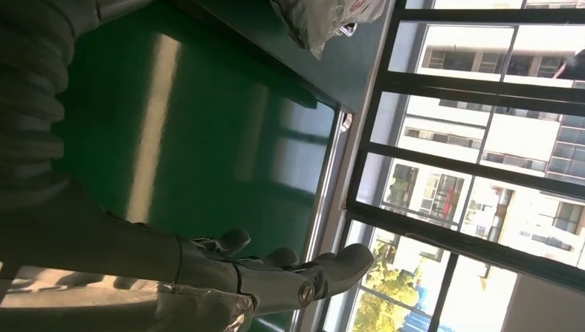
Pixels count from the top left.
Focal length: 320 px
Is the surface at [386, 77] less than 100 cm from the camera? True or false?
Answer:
false
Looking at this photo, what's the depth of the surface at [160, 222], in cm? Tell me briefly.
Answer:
Roughly 39 cm.
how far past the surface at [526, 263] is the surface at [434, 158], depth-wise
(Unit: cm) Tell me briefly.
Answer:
By about 43 cm.
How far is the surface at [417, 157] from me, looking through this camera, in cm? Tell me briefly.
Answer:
274 cm from the camera.
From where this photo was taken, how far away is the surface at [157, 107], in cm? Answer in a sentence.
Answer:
I'd estimate 35 cm.
